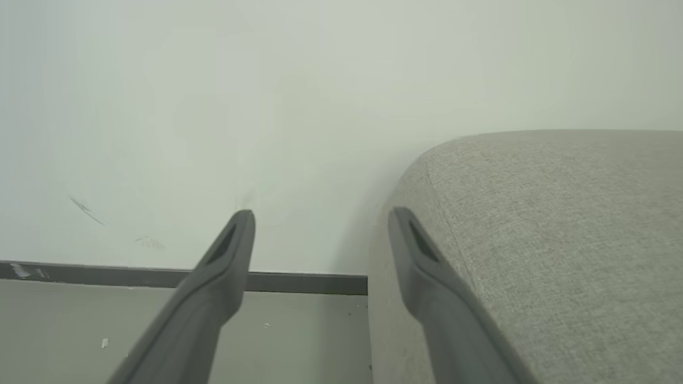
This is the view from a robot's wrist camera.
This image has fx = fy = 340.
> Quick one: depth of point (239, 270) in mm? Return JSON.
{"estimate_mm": 84}
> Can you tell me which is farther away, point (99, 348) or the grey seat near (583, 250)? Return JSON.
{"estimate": "point (99, 348)"}
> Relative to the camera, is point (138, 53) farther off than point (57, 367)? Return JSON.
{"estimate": false}
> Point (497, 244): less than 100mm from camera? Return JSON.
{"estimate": false}
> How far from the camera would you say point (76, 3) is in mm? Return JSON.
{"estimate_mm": 310}
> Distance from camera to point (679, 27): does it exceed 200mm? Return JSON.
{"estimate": true}
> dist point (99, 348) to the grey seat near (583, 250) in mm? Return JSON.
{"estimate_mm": 582}
